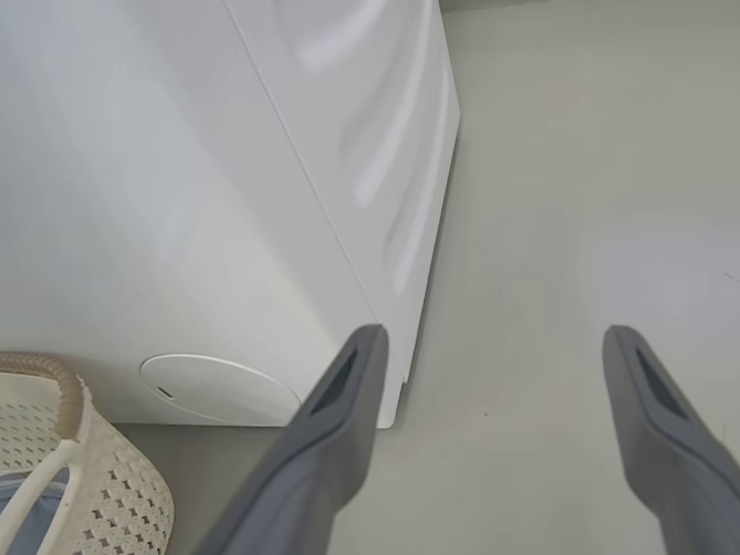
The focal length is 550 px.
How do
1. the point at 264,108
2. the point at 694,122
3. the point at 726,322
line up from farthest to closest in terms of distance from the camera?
the point at 694,122, the point at 726,322, the point at 264,108

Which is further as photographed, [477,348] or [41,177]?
[477,348]

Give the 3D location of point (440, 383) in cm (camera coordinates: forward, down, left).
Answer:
(43.2, 8.4, -5.6)

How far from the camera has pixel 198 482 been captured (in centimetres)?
44.2

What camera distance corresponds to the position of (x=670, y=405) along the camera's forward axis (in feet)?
0.26

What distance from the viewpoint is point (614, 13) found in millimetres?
733

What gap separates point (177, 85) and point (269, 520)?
170 mm

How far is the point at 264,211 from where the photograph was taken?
0.811ft

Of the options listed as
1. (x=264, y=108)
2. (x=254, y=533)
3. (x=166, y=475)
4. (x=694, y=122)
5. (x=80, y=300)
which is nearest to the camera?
(x=254, y=533)

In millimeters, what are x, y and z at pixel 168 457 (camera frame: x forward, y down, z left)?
(464, 139, 153)

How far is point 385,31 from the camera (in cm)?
38.8

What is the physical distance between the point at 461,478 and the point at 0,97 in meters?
0.32

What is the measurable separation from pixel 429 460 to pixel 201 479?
17.4 centimetres

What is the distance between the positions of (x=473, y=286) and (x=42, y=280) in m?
0.31

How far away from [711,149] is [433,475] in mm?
421

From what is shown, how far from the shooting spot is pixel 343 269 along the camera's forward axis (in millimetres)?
322

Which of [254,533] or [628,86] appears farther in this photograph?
[628,86]

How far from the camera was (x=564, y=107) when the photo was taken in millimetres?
616

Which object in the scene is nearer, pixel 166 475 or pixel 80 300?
pixel 80 300

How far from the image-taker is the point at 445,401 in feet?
1.37

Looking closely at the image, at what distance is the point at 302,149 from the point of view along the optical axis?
27.4 cm

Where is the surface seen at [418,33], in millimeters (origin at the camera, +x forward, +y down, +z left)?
(471, -215, -42)

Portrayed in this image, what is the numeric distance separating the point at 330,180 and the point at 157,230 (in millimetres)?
88
